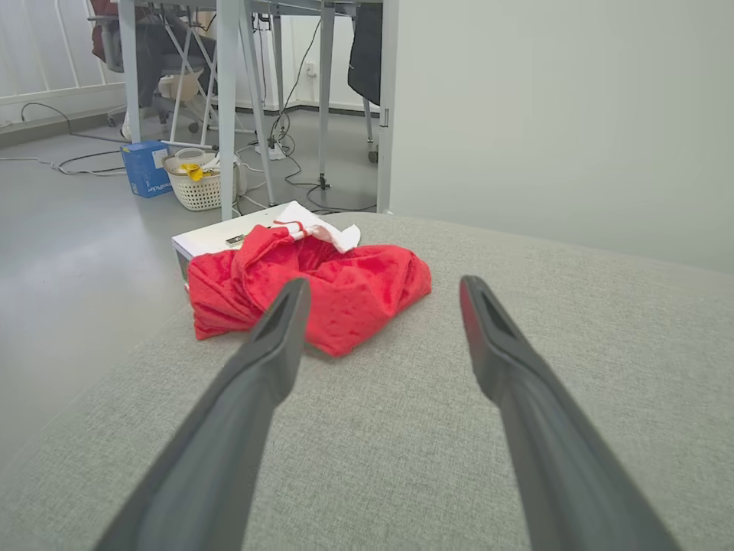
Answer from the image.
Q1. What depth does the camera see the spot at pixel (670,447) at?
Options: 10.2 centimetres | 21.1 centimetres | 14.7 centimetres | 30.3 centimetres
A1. 21.1 centimetres

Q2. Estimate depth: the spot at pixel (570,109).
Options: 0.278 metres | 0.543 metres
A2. 0.543 metres

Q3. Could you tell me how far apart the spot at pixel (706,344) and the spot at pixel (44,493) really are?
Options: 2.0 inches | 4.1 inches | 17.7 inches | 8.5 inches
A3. 17.7 inches

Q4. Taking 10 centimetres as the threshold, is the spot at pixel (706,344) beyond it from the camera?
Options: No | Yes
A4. Yes

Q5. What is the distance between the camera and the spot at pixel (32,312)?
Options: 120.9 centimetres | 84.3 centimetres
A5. 84.3 centimetres

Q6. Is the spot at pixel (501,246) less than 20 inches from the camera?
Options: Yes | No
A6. Yes

